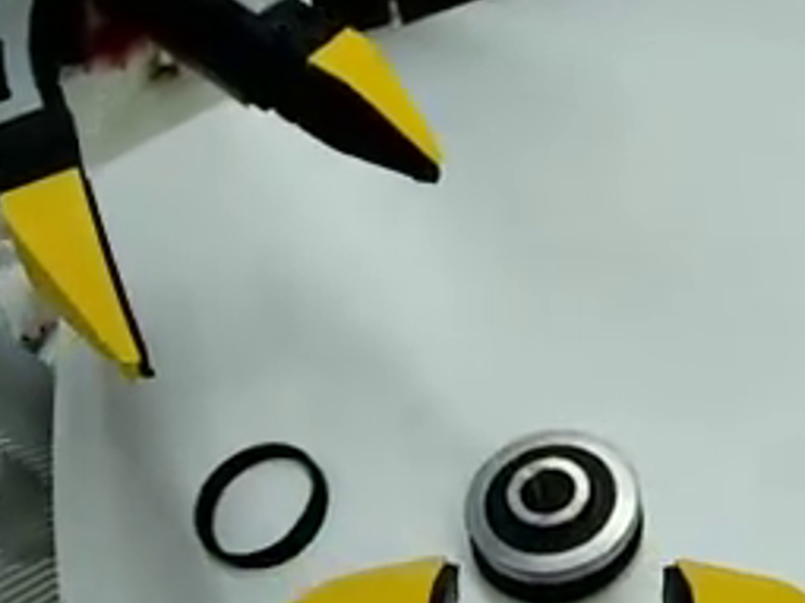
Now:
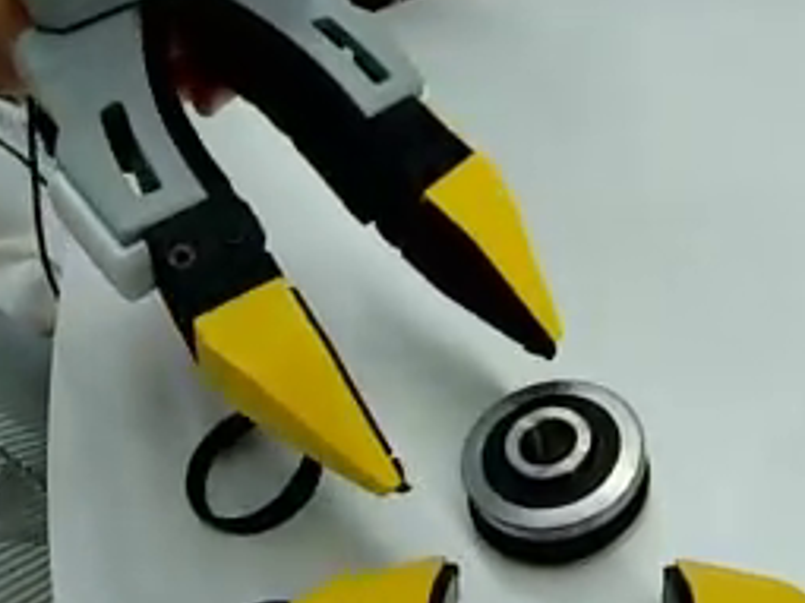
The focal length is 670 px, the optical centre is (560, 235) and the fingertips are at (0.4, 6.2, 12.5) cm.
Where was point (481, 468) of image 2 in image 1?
[483, 514]
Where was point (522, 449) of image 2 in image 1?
[523, 498]
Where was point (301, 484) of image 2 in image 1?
[308, 523]
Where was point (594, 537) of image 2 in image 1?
[591, 580]
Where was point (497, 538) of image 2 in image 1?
[498, 579]
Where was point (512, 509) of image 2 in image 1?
[514, 554]
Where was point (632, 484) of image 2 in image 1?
[628, 531]
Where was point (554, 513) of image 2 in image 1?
[553, 558]
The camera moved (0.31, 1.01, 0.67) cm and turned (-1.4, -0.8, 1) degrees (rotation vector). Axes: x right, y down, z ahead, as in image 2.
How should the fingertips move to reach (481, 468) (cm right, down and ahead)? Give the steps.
Same point in image 1: (483, 514)
Lens distortion: too large to triangulate
Depth ≈ 14.3 cm
Right of the camera ≈ -1.8 cm
Down from the camera ≈ 5.2 cm
Offset = (right, down, depth) - fingertips = (-1.8, 5.2, 14.3) - (0.4, 6.2, 12.5) = (-2.2, -1.0, 1.8) cm
If I closed now, would that point be between the fingertips? no
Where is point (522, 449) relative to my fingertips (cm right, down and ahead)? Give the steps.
Same point in image 1: (523, 498)
Lens distortion: too large to triangulate
Depth ≈ 14.4 cm
Right of the camera ≈ -0.8 cm
Down from the camera ≈ 4.8 cm
Offset = (right, down, depth) - fingertips = (-0.8, 4.8, 14.4) - (0.4, 6.2, 12.5) = (-1.2, -1.4, 1.9) cm
If I closed now, would that point be between the fingertips? no
